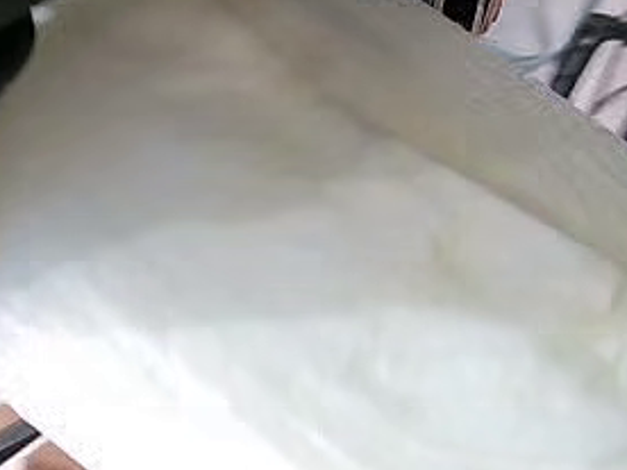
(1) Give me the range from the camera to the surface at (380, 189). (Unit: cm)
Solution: About 9.0 cm.
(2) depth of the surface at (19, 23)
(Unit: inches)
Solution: It's roughly 2.8 in from the lens.
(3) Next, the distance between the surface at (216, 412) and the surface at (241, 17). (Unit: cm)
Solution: I get 4.9 cm.
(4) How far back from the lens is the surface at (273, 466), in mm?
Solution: Roughly 87 mm.
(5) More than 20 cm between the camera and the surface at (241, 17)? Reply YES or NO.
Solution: NO
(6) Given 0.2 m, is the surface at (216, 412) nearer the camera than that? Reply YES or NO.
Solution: YES
